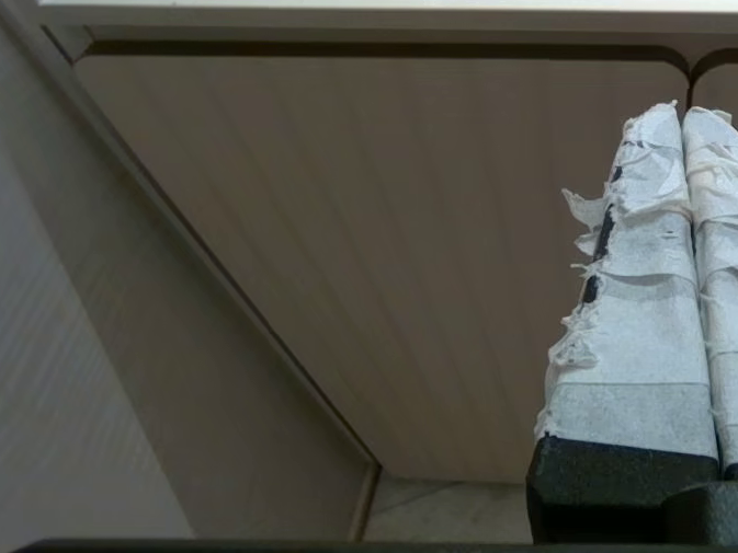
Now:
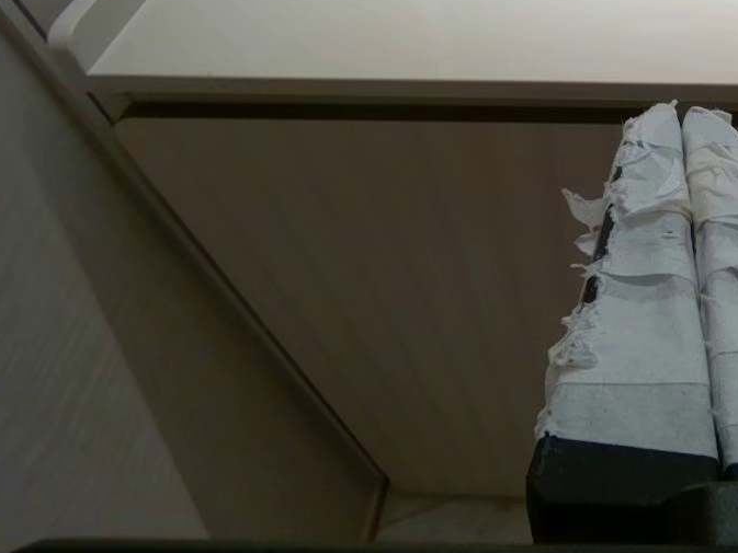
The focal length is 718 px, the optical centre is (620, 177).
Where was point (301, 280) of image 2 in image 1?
[281, 243]
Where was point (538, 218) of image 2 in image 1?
[533, 169]
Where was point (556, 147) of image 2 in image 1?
[551, 86]
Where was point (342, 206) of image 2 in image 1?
[322, 157]
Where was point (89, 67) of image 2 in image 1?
out of view
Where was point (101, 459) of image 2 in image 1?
[66, 431]
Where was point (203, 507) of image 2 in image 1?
[181, 493]
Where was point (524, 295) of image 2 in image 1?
[519, 258]
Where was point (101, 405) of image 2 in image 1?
[66, 373]
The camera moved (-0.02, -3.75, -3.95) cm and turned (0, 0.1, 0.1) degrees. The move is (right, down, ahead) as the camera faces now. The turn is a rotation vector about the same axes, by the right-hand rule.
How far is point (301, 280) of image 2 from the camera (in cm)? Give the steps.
Same point in image 1: (281, 243)
Lens distortion: small
Corrected for the turn = (281, 243) rotated by (0, -0.1, -0.1) degrees = (280, 244)
Parallax in y = 244 − 280 = -36 px
Pixels from centre = 244 − 177 = 67 px
Depth = (focal length × move down − pixels from centre × move ahead) ÷ parallax = (718 × (-3.75) − 67 × (-3.95)) ÷ (-36) = (-2692.5 − (-264.65)) ÷ (-36) = -2427.85 ÷ (-36) = 67.4 cm
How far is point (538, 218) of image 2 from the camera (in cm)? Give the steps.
Same point in image 1: (533, 169)
Lens distortion: small
Corrected for the turn = (533, 169) rotated by (0, -0.1, -0.1) degrees = (532, 169)
Parallax in y = 169 − 218 = -49 px
Pixels from centre = 169 − 177 = -8 px
Depth = (focal length × move down − pixels from centre × move ahead) ÷ parallax = (718 × (-3.75) − (-8) × (-3.95)) ÷ (-49) = (-2692.5 − 31.6) ÷ (-49) = -2724.1 ÷ (-49) = 55.6 cm
